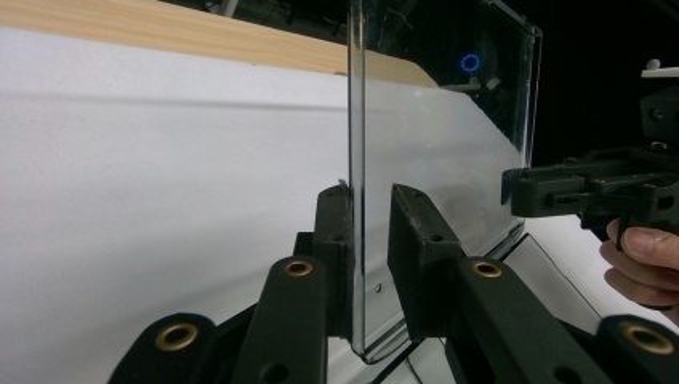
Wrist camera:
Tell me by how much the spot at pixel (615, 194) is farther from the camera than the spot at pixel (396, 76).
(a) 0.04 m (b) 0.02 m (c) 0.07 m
c
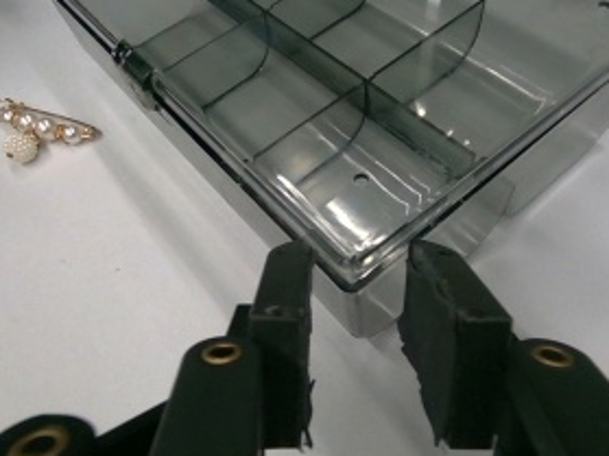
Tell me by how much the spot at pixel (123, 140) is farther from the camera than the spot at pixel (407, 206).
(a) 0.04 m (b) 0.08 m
a
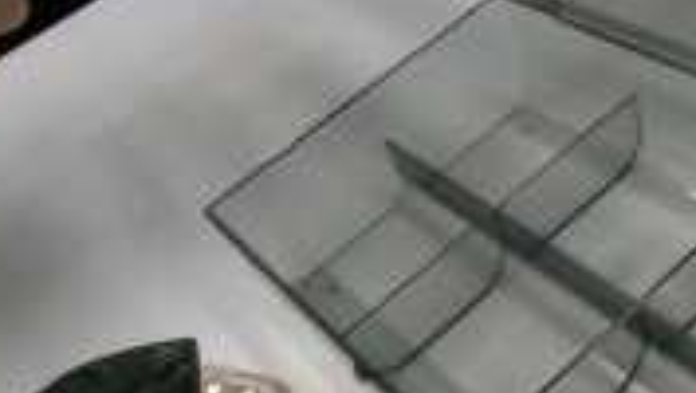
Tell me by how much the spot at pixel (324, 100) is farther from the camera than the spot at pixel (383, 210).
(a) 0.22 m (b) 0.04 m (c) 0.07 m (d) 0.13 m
c
